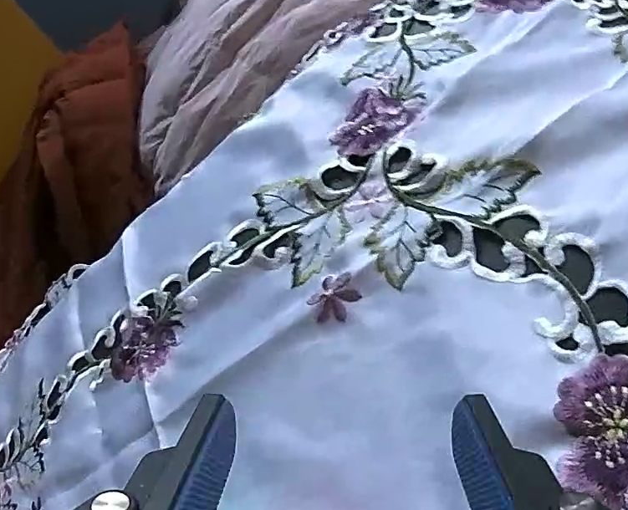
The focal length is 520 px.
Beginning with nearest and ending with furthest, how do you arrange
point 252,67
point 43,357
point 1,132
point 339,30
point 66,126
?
point 43,357
point 339,30
point 252,67
point 66,126
point 1,132

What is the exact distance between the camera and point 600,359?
0.169m

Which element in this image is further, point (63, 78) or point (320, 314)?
point (63, 78)

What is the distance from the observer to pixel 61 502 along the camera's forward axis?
280mm

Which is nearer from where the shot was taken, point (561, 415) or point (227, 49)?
point (561, 415)

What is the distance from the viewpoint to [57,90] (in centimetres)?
59.9

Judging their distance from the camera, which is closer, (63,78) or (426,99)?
(426,99)

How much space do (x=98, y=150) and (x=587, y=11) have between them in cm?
52.4

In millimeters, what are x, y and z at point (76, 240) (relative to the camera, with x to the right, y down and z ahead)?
(-290, -19, 580)

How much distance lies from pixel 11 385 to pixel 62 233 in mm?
234

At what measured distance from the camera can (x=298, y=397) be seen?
0.238m

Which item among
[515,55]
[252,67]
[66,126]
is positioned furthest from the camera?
[66,126]

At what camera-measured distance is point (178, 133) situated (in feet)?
1.692

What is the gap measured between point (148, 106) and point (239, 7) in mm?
166

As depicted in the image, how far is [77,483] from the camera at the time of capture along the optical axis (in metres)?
0.283

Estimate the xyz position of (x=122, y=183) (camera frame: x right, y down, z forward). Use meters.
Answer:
(-0.224, -0.084, 0.568)

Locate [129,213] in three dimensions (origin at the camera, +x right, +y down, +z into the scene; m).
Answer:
(-0.214, -0.048, 0.568)

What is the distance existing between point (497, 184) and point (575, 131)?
0.050m

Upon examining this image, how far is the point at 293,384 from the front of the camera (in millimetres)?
243

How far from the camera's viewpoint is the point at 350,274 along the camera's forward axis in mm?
259

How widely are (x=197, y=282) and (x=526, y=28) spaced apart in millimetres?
269

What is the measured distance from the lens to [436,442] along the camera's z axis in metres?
0.189

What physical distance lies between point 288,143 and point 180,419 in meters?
0.196
